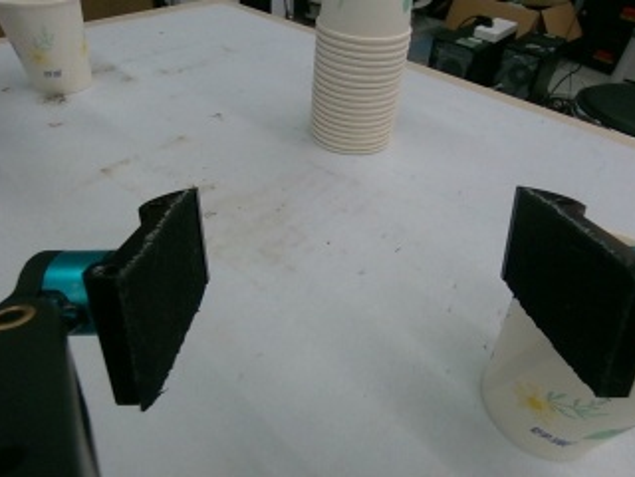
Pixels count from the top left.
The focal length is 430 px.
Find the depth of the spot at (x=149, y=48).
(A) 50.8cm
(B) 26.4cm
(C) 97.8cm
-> (A)
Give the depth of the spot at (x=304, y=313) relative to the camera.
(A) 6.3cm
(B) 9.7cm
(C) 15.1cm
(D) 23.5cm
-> (D)
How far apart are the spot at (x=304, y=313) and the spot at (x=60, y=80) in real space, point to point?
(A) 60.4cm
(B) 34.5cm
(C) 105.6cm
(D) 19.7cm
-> (B)
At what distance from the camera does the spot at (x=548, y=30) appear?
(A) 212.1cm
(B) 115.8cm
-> (A)
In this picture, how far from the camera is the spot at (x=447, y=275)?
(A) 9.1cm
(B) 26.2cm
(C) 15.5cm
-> (B)
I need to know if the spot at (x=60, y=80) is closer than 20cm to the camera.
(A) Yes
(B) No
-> (B)
